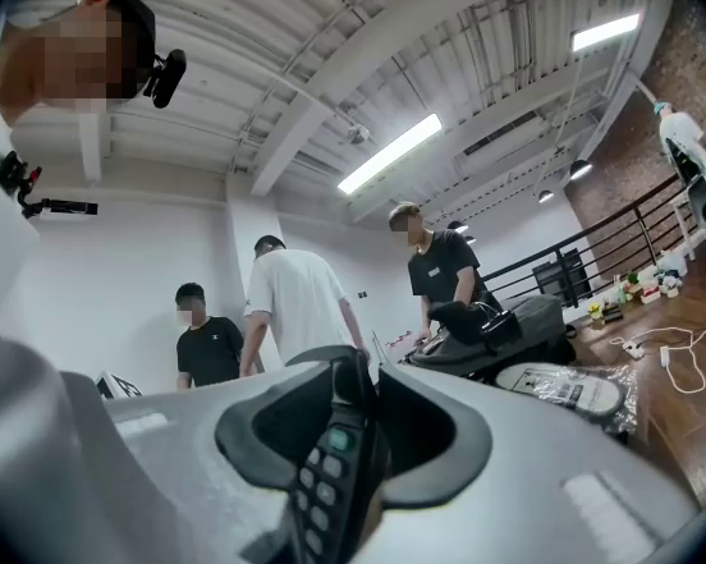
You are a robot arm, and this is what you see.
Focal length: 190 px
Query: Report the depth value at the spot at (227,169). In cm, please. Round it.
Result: roughly 164 cm
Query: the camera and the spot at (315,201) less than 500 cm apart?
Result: yes
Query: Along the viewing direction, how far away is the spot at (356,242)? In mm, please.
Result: roughly 3081 mm
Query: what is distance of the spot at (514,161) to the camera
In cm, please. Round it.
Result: roughly 258 cm
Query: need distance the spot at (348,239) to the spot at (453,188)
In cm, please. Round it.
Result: roughly 251 cm
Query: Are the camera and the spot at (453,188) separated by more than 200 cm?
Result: yes
